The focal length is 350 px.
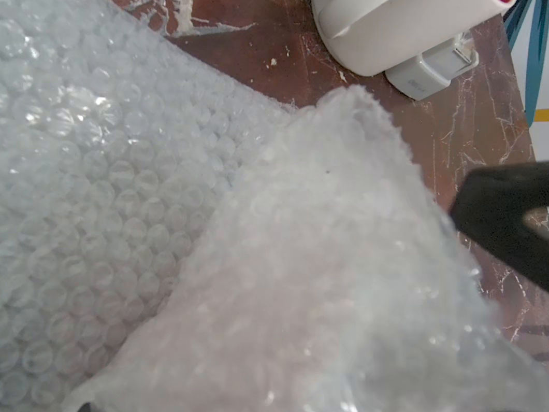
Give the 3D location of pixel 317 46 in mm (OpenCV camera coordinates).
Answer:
(25, -97, 244)

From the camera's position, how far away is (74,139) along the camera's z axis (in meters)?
0.120

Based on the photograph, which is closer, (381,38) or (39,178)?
(39,178)

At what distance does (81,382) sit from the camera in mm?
110

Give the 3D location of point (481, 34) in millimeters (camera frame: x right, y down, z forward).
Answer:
(218, -177, 460)

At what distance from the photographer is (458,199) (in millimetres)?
107

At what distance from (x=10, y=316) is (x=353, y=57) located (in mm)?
235

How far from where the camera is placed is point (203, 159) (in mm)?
164

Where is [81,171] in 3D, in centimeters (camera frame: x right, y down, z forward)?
(-7.4, -1.2, 12.0)

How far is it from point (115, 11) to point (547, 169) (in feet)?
0.508

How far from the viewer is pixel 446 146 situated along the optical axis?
0.357 m

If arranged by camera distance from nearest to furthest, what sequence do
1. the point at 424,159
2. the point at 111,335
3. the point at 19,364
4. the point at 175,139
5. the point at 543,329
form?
the point at 19,364 → the point at 111,335 → the point at 175,139 → the point at 424,159 → the point at 543,329

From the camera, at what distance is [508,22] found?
561 millimetres

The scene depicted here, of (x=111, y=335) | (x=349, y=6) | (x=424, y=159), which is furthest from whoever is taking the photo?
(x=424, y=159)

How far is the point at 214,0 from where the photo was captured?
0.608 ft

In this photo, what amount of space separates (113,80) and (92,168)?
3.8 cm

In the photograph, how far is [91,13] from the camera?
0.439 feet

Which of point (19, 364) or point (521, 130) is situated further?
point (521, 130)

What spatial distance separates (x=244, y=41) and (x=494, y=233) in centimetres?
14.7

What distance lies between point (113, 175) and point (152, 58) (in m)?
0.057

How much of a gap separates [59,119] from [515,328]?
44.9 cm

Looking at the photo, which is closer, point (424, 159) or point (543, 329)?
point (424, 159)

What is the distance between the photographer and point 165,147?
0.149 meters
